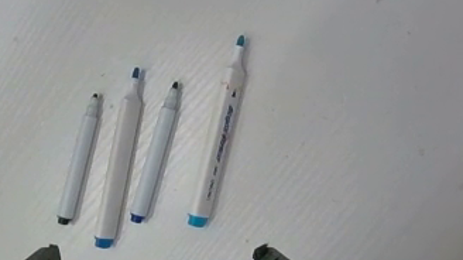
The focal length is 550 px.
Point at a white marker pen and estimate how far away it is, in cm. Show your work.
Pixel: (130, 106)
Opposite edges: (103, 248), (138, 68)
Span in pixels = sqrt((138 - 103)**2 + (248 - 68)**2) = 183 px
True span ~ 11.1 cm
Depth = focal length * true span / span in pixels = 550 * 11.1 / 183 = 33.4 cm
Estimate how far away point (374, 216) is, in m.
0.292
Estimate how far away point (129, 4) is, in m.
0.337
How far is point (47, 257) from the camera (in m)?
0.134
